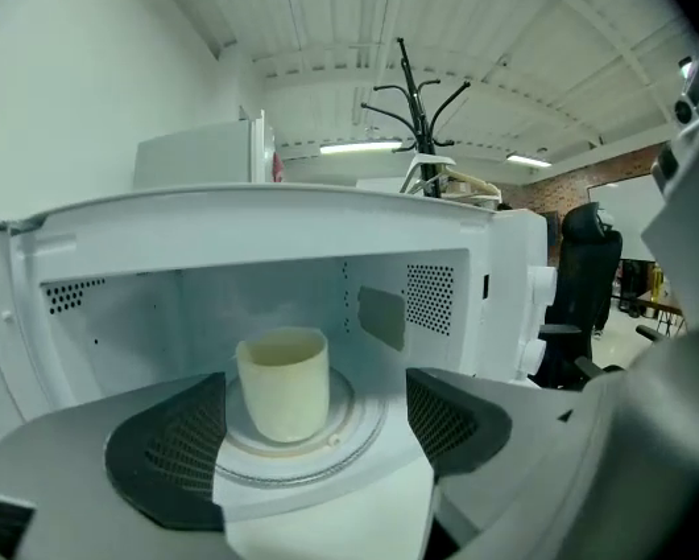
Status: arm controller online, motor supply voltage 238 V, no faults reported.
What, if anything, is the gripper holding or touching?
The gripper does not appear to be holding anything, as its jaws are open.
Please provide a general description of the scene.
The gripper is positioned in front of an open white microwave, which has a pale cream cup standing on its turntable. Behind the microwave, a black coat stand rises towards a white ceiling with strip lights. A black office chair and a brick wall are visible on the right.
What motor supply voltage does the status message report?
The reported motor supply voltage is 238 V.
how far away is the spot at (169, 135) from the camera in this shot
Approximately 44.5 cm.
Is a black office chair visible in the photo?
Yes, a black office chair is visible on the right.
